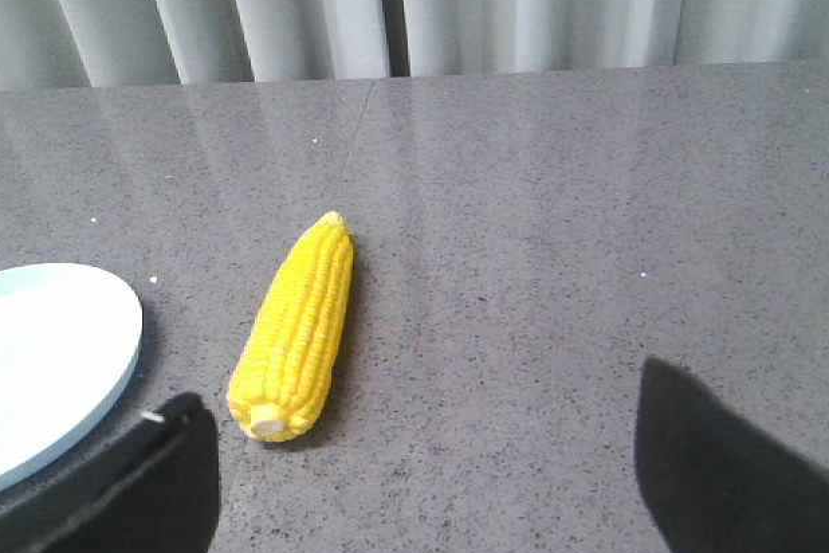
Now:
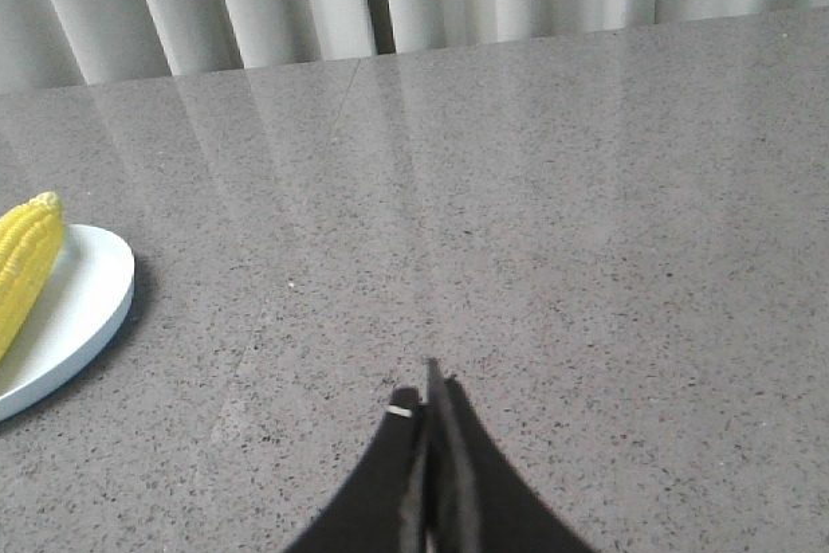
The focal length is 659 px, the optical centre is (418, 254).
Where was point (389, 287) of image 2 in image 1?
[402, 359]
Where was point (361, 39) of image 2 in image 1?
[375, 58]
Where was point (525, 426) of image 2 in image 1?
[538, 537]
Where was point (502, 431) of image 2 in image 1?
[515, 542]
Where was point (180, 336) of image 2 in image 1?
hidden
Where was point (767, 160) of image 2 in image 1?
[787, 239]
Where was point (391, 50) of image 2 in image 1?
[405, 72]
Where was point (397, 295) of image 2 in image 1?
[410, 370]
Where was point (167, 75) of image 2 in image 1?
[175, 83]
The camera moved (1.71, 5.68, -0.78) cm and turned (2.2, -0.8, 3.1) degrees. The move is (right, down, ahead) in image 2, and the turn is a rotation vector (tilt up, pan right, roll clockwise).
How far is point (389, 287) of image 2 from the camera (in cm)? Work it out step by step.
Same point in image 1: (402, 359)
Lens distortion: small
Without the rotation = (402, 359) rotated by (-2.2, 0.8, -3.1) degrees = (418, 386)
Disparity in y = 386 − 287 = 99 px
Pixels from centre = 386 − 254 = 132 px
Depth = (focal length × move down − pixels from centre × move ahead) / disparity = (659 × 5.68 − 132 × (-0.78)) / 99 = (3743.12 − (-102.96)) / 99 = 3846.08 / 99 = 38.8 cm
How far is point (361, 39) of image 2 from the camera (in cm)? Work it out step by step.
Same point in image 1: (375, 58)
Lens distortion: small
Without the rotation = (375, 58) rotated by (-2.2, 0.8, -3.1) degrees = (375, 88)
Disparity in y = 88 − 39 = 49 px
Pixels from centre = 88 − 254 = -166 px
Depth = (focal length × move down − pixels from centre × move ahead) / disparity = (659 × 5.68 − (-166) × (-0.78)) / 49 = (3743.12 − 129.48) / 49 = 3613.64 / 49 = 73.7 cm
